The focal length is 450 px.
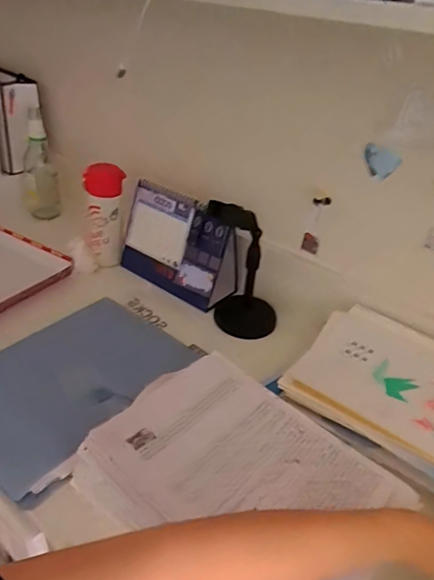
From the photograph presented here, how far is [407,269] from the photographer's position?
675mm

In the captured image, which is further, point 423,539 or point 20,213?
point 20,213

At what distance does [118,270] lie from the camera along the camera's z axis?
891mm

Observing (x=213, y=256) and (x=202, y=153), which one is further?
(x=202, y=153)

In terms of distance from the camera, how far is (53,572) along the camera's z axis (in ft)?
0.865

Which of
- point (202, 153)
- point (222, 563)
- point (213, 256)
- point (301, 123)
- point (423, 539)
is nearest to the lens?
point (222, 563)

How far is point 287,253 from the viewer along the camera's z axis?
78.9cm

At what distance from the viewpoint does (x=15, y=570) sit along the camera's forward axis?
0.847ft

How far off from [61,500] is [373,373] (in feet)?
1.373

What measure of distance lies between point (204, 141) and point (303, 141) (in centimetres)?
22.9

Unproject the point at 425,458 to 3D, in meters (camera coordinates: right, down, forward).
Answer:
(0.239, 0.193, 0.517)

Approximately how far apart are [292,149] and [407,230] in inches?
19.60

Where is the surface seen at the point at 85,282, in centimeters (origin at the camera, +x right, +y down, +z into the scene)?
(-24.7, -1.3, 84.6)

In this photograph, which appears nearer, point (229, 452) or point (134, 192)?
point (229, 452)

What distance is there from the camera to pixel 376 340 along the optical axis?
66.0cm

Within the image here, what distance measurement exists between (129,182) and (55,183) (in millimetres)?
271

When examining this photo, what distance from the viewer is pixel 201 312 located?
80.3 cm

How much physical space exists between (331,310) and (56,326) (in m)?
0.447

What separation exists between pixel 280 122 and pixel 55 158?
0.499 m

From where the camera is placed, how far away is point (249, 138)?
3.478ft

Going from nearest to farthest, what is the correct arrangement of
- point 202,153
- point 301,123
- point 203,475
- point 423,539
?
point 423,539 < point 203,475 < point 301,123 < point 202,153

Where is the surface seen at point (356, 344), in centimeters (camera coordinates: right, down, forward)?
(20.3, 8.0, 65.5)

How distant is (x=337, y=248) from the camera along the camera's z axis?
731mm
